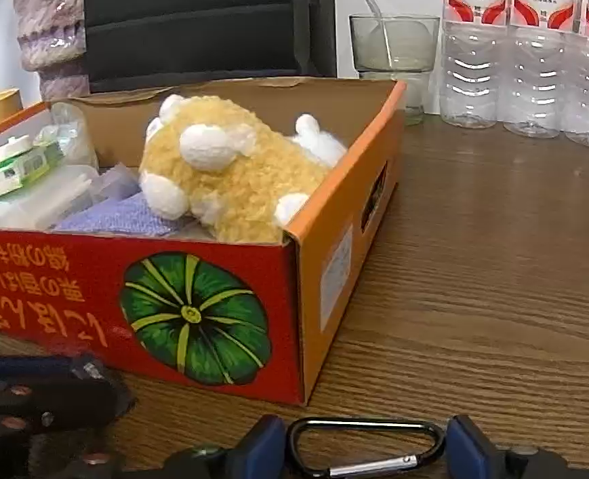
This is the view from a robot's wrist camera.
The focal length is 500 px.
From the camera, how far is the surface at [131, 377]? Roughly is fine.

Around 20 cm

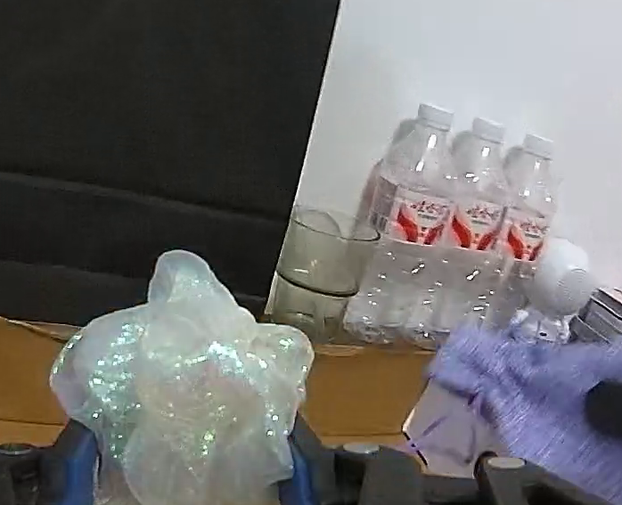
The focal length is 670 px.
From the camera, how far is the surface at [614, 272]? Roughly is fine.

Around 79 cm

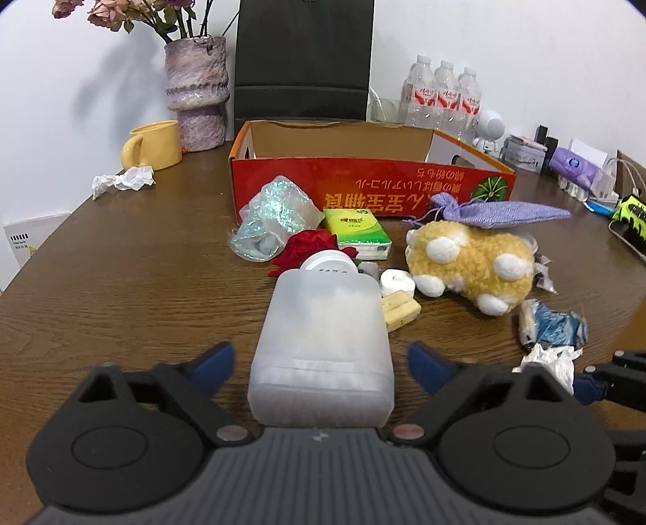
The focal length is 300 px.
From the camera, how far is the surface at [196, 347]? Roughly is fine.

Around 18 cm

